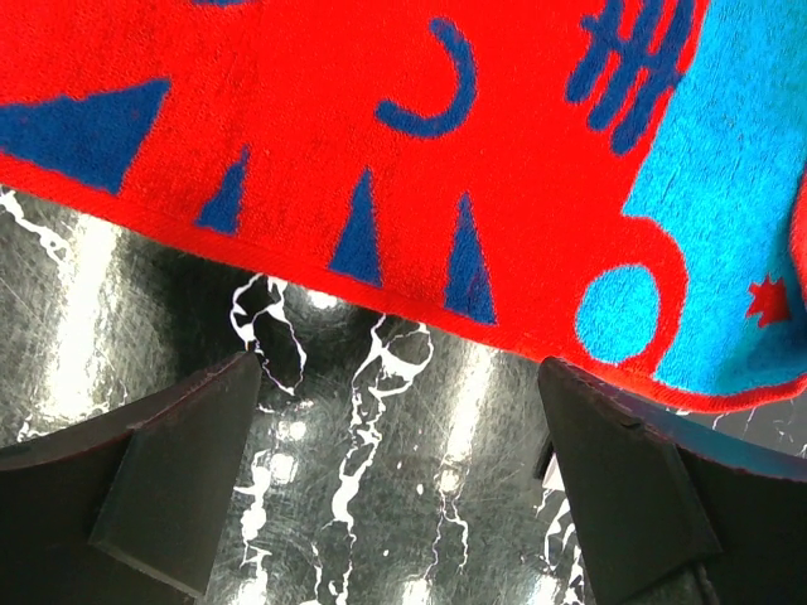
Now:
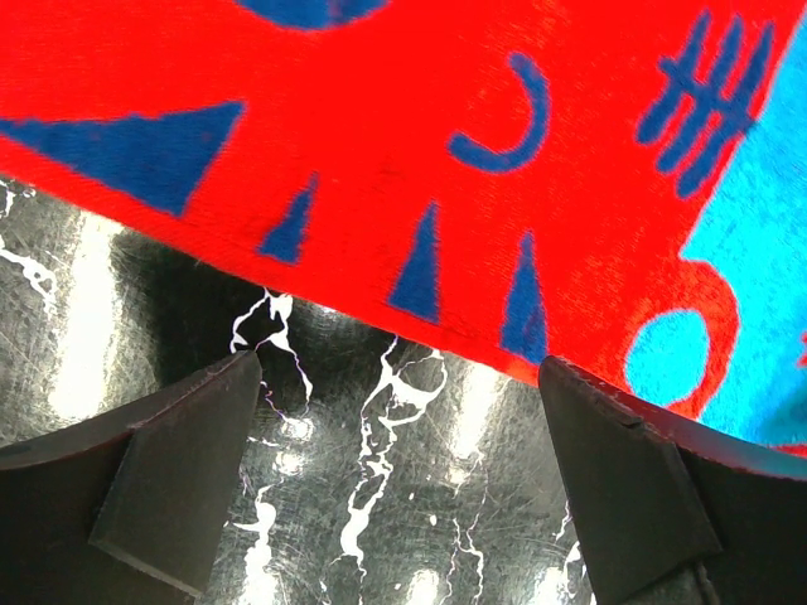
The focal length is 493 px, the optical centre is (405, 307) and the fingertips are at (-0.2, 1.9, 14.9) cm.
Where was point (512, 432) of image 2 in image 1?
[495, 406]
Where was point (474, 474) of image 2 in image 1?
[459, 446]
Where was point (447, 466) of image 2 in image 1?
[433, 437]
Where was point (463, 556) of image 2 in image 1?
[448, 525]
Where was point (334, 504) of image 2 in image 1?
[326, 471]
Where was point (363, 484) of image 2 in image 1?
[354, 452]
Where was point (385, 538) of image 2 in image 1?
[374, 505]
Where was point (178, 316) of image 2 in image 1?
[182, 286]
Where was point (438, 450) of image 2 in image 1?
[424, 421]
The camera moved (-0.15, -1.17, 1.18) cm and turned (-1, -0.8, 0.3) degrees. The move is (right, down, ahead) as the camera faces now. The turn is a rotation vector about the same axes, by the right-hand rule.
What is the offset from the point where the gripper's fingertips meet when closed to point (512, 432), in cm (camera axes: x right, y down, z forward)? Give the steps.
Same point in image 1: (495, 406)
Lens distortion: small
With the camera's turn undone = (495, 406) rotated by (1, 0.8, -0.3) degrees = (502, 397)
Parallax in y = 397 - 432 = -35 px
Pixels from centre = 397 - 307 = 90 px
Depth = (focal length * move down - pixels from centre * move ahead) / parallax = (493 * (-1.17) - 90 * 1.18) / (-35) = (-576.81 - 106.2) / (-35) = -683.01 / (-35) = 19.5 cm
Right of the camera = (x - centre x) * depth / focal length = (512 - 405) * 19.5 / 493 = 4.2 cm
Down from the camera = (y - centre y) * depth / focal length = (432 - 307) * 19.5 / 493 = 4.9 cm
Offset = (right, down, depth) - fingertips = (4.2, 4.9, 19.5) - (-0.2, 1.9, 14.9) = (4.4, 3.0, 4.6) cm
Is that point where the fingertips would close? no
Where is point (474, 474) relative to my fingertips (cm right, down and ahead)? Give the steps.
Same point in image 1: (459, 446)
Lens distortion: small
With the camera's turn undone = (459, 446) rotated by (1, 0.8, -0.3) degrees = (466, 437)
Parallax in y = 437 - 474 = -37 px
Pixels from centre = 437 - 307 = 130 px
Depth = (focal length * move down - pixels from centre * move ahead) / parallax = (493 * (-1.17) - 130 * 1.18) / (-37) = (-576.81 - 153.4) / (-37) = -730.21 / (-37) = 19.7 cm
Right of the camera = (x - centre x) * depth / focal length = (474 - 405) * 19.7 / 493 = 2.8 cm
Down from the camera = (y - centre y) * depth / focal length = (474 - 307) * 19.7 / 493 = 6.7 cm
Offset = (right, down, depth) - fingertips = (2.8, 6.7, 19.7) - (-0.2, 1.9, 14.9) = (3.0, 4.8, 4.8) cm
Is that point where the fingertips would close? no
